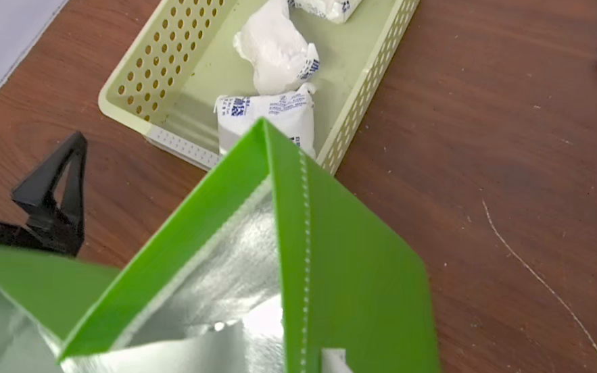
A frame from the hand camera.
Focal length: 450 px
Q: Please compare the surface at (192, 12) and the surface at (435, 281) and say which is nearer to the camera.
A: the surface at (435, 281)
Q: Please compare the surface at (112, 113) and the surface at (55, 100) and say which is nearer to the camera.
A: the surface at (112, 113)
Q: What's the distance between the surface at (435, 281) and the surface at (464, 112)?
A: 15.7 cm
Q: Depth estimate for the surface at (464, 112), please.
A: 44.5 cm
